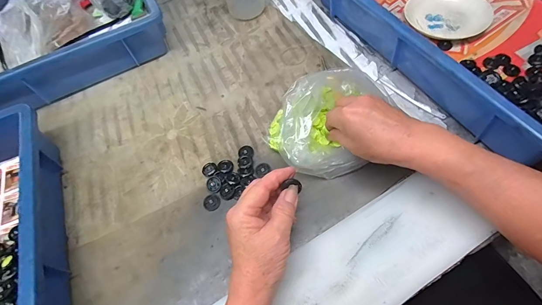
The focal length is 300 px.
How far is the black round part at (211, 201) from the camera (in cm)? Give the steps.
Opposite edges: (203, 202), (220, 202)
Physical size ≈ 2.1 cm
Apparent size = 220 - 203 = 17 px
Depth = focal length × physical size / apparent size = 300 × 2.1 / 17 = 37.1 cm
